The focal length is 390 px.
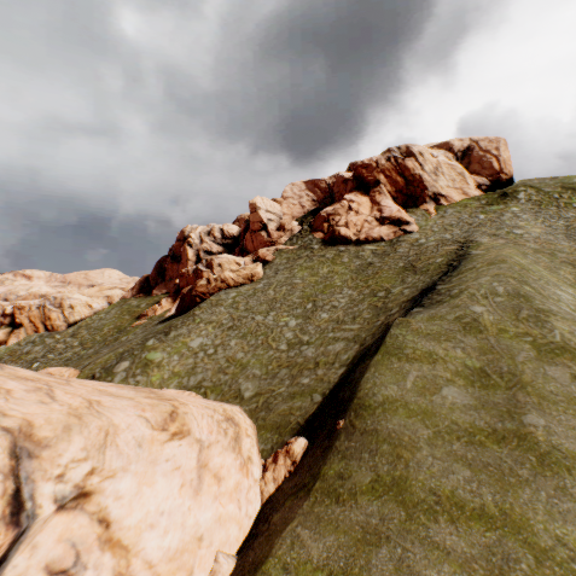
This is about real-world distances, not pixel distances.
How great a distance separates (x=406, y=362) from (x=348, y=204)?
1646 inches

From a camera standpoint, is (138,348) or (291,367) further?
(138,348)

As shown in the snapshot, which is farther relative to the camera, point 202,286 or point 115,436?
point 202,286

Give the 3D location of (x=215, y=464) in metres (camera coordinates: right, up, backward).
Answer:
(-2.48, -6.06, -14.17)

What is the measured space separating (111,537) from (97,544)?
0.36 meters

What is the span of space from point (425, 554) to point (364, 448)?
423 cm

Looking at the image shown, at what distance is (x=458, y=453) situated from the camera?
12.5m

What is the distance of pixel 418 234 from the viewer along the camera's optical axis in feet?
156

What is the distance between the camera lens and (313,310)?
122ft

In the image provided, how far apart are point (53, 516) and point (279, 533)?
5951 mm

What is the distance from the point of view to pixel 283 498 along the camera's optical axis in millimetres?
14101

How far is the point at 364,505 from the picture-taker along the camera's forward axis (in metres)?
11.7

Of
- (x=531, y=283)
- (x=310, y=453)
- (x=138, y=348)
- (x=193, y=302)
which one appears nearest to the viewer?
(x=310, y=453)

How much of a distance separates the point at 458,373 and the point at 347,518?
7761mm

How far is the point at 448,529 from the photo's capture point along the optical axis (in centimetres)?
1016

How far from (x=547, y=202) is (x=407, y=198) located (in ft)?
58.8

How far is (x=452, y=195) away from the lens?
2184 inches

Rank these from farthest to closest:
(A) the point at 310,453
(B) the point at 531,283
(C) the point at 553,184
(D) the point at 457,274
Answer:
1. (C) the point at 553,184
2. (D) the point at 457,274
3. (B) the point at 531,283
4. (A) the point at 310,453

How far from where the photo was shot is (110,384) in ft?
52.1

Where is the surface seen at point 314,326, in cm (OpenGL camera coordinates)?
(240, -327, -3420)

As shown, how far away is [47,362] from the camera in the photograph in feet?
169

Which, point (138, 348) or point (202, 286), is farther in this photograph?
point (202, 286)

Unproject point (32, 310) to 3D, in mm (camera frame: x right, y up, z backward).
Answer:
(-41892, -3454, -66219)
